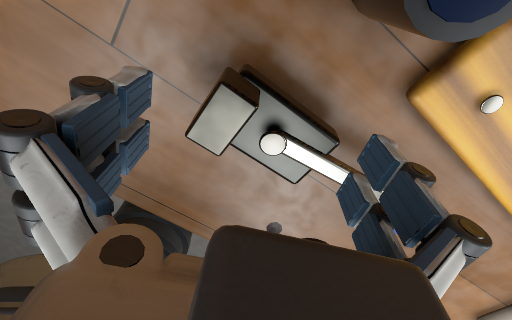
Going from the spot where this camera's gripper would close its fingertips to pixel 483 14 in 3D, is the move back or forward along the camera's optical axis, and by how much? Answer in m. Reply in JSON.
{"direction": "back", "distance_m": 0.037}

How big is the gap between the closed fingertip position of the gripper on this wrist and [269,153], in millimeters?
56

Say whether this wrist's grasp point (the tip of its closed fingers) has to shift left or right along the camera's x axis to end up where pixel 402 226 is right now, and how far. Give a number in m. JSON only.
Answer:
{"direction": "right", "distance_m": 0.060}

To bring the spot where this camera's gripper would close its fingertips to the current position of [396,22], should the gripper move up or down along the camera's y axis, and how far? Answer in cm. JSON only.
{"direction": "up", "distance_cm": 6.1}

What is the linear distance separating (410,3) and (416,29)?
0.49 inches

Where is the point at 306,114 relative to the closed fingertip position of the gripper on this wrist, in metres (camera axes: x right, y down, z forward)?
(0.039, -0.024, 0.053)

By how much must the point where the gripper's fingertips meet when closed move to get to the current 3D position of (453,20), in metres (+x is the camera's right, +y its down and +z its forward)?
(0.086, -0.050, -0.036)

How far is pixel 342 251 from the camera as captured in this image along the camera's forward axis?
0.035m

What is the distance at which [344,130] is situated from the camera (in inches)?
9.74

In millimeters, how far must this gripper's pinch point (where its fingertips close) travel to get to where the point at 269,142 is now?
50

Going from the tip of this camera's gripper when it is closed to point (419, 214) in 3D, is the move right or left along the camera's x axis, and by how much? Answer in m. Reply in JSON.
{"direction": "right", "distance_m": 0.062}

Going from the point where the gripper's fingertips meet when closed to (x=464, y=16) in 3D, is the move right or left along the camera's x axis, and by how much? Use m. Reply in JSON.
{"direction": "right", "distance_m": 0.090}

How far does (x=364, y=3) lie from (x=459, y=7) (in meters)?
0.065

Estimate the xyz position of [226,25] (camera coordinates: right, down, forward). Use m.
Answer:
(-0.023, -0.104, 0.201)

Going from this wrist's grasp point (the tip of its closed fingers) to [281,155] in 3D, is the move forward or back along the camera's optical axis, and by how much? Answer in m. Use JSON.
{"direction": "forward", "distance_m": 0.070}

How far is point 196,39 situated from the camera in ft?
0.681

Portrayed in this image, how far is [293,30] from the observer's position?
20.1 centimetres

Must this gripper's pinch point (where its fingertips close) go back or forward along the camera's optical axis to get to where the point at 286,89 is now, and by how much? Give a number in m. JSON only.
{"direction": "forward", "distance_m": 0.078}

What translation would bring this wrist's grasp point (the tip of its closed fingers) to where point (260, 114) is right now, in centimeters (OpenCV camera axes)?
(0.3, -2.4, 5.0)
